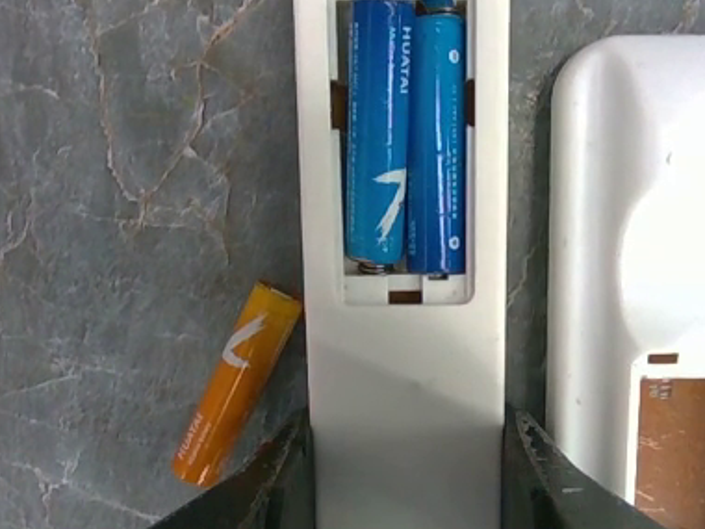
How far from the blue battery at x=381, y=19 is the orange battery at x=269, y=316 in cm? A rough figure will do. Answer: ~6 cm
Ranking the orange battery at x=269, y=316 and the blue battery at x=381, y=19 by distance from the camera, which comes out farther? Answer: the orange battery
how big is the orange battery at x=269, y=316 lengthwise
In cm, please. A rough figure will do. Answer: ~4 cm
